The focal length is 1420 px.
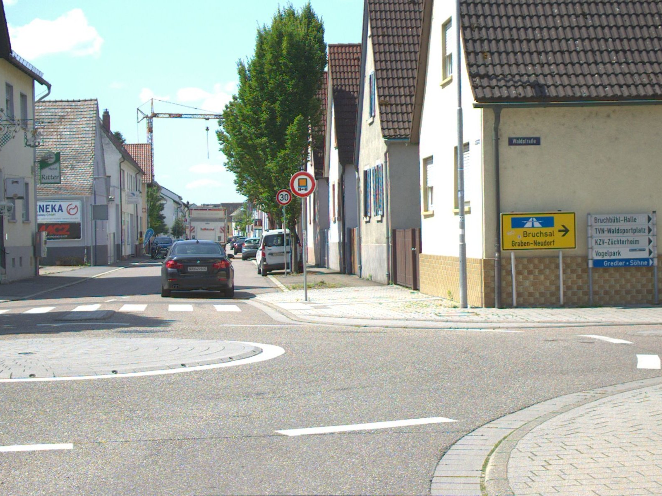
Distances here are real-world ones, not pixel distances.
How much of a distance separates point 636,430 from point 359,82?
149ft

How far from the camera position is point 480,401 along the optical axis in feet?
40.4

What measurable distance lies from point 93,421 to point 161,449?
1.55 m

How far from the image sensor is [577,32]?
27.2 m

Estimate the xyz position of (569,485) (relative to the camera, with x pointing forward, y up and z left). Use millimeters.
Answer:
(8344, -1385, -1399)

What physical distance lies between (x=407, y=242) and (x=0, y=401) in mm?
27661

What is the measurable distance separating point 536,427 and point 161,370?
16.6 feet

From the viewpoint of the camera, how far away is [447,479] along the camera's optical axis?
8.72 metres

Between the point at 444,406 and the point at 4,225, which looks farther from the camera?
the point at 4,225

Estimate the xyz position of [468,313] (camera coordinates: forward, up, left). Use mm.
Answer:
(25022, -1139, -2422)

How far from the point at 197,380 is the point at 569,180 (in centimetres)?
1381

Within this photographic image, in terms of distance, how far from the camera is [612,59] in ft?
86.9

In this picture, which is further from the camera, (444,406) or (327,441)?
(444,406)

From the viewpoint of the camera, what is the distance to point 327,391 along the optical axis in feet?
42.8

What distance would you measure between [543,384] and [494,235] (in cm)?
1290

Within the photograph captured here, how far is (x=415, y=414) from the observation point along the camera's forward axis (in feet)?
37.7

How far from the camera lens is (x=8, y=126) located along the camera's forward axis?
48992 mm

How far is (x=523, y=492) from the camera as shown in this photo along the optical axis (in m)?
8.18

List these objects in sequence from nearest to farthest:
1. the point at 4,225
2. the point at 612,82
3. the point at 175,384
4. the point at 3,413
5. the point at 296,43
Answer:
the point at 3,413 → the point at 175,384 → the point at 612,82 → the point at 4,225 → the point at 296,43

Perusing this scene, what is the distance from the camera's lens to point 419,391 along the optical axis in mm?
13078

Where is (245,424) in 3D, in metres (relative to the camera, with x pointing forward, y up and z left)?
(10.92, -1.35, 0.66)

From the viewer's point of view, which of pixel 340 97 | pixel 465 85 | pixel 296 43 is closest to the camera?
pixel 465 85

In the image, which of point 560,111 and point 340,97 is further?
point 340,97
